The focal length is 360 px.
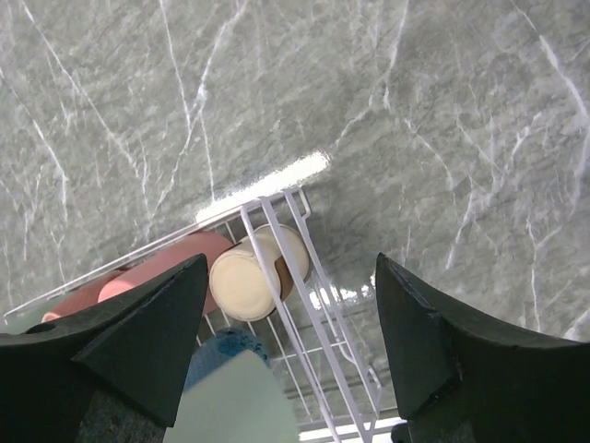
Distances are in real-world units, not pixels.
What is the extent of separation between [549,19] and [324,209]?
26.7 cm

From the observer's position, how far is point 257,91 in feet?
1.337

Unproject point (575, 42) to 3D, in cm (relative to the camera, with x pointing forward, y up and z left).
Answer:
(30.8, 15.2, -23.6)

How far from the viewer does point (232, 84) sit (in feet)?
1.364

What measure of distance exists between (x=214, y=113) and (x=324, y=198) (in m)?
0.167

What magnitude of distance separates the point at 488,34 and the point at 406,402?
34.5 centimetres

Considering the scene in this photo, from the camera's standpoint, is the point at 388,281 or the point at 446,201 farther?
the point at 446,201

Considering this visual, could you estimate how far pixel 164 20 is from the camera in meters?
0.429

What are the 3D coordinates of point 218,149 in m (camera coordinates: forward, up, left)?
(0.436, 0.083, 0.100)

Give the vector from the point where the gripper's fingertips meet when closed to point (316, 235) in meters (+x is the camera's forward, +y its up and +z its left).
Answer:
(0.266, 0.000, -0.022)

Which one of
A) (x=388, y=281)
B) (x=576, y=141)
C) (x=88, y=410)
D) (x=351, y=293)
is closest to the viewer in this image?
(x=88, y=410)

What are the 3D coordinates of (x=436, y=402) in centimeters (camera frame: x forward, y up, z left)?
(8.2, -4.2, -3.1)

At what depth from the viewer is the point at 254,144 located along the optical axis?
0.420 metres

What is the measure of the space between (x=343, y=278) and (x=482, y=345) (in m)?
0.354

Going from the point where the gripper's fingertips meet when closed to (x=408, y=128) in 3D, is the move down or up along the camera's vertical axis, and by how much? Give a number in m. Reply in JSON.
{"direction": "up", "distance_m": 0.110}

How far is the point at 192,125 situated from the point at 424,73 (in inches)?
10.66

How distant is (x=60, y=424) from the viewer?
65mm

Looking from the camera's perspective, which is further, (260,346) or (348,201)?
(260,346)

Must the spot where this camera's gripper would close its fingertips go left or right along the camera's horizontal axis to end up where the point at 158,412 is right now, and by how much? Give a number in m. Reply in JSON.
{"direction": "left", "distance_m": 0.035}

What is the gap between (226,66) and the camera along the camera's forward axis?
41.4 centimetres

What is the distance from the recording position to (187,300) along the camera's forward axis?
126 mm

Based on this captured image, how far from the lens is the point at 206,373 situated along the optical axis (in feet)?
1.167

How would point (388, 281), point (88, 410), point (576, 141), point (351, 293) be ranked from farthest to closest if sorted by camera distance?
point (351, 293) > point (576, 141) > point (388, 281) > point (88, 410)

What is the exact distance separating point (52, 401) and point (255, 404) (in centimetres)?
19.3

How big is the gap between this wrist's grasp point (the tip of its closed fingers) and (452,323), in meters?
0.080

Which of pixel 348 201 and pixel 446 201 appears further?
pixel 348 201

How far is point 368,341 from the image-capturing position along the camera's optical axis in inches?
16.43
